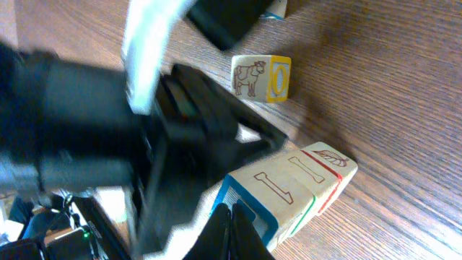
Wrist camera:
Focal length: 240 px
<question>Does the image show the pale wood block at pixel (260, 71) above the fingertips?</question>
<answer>yes</answer>
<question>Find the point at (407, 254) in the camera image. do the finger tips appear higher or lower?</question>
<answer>higher</answer>
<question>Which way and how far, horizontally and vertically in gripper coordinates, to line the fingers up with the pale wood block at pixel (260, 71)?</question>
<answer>right: 2.0 centimetres, up: 4.2 centimetres</answer>
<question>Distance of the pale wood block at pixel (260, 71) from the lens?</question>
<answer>15.0 centimetres</answer>
